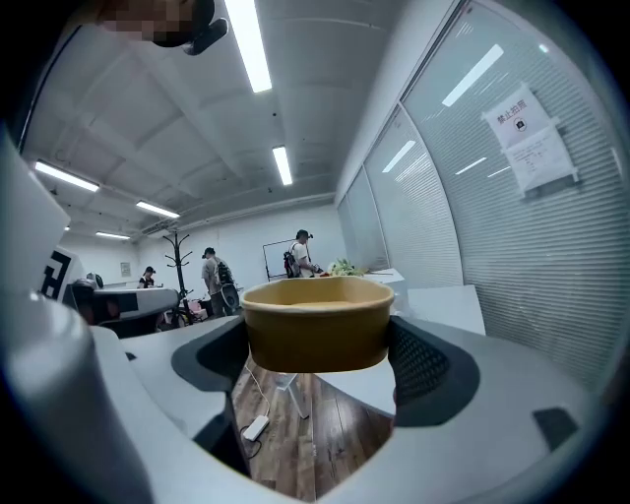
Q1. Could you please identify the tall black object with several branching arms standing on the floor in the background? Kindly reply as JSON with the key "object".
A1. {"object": "coat rack"}

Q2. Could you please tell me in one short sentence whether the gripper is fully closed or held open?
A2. The gripper is held open, with its jaws apart.

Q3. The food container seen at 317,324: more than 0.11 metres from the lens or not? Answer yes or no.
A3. No

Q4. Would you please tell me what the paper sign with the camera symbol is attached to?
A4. The glass partition on the right

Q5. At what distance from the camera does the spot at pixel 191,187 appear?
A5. 3.69 metres

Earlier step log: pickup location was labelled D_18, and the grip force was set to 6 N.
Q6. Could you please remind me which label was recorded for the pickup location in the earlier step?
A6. D_18

